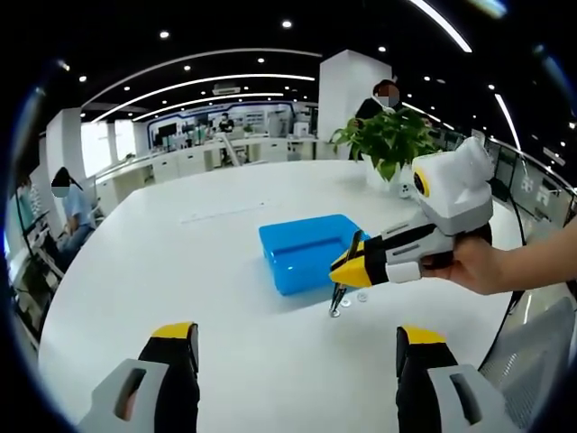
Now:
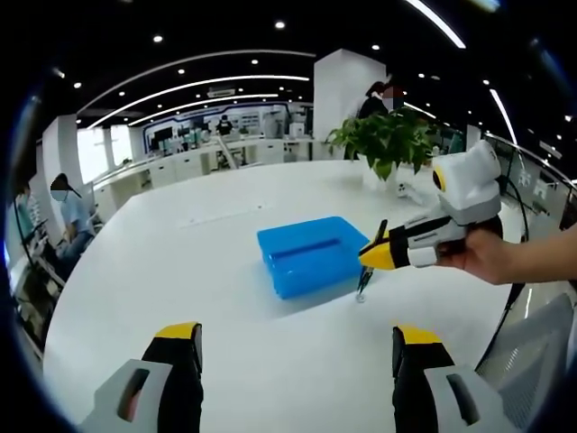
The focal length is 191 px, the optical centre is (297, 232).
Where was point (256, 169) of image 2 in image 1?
[259, 167]
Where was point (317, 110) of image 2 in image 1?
[322, 110]
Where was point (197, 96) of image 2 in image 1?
[203, 93]
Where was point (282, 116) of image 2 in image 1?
[287, 116]
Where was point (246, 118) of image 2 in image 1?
[251, 116]
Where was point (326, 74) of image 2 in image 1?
[332, 74]
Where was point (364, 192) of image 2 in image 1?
[367, 192]
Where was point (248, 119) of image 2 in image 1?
[252, 117]
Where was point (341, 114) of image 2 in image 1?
[346, 114]
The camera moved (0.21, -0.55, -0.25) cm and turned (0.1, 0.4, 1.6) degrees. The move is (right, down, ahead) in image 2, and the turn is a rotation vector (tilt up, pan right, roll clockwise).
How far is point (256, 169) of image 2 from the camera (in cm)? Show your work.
In image 1: (259, 167)
Lens distortion: small
Corrected for the turn = (259, 167) rotated by (-0.1, -0.4, -1.6) degrees = (256, 168)
Disparity in y = 168 - 169 = -1 px, too small to triangulate
Estimated depth ~ 95.2 cm
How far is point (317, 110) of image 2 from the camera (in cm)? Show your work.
In image 1: (322, 110)
Lens distortion: too large to triangulate
Estimated depth ~ 283.8 cm
